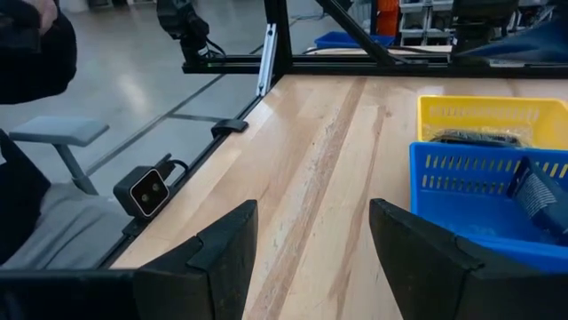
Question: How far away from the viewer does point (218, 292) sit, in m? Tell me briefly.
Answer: Estimated at 0.064 m.

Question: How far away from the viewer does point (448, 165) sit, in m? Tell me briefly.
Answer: Estimated at 0.290 m.

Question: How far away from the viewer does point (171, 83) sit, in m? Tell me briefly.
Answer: Estimated at 3.129 m.

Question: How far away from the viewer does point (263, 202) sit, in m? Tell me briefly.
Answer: Estimated at 0.335 m.

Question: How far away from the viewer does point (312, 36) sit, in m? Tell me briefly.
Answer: Estimated at 3.394 m.

